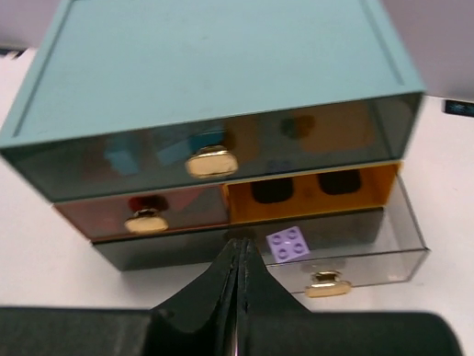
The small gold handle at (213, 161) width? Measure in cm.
around 2.7 cm

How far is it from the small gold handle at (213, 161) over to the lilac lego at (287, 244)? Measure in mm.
around 112 mm

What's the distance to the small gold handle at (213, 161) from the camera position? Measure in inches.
around 11.3 in

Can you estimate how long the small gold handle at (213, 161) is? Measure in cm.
around 3.9 cm

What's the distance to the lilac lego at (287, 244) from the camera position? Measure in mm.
around 345 mm

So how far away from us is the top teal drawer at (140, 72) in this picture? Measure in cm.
around 30.9 cm

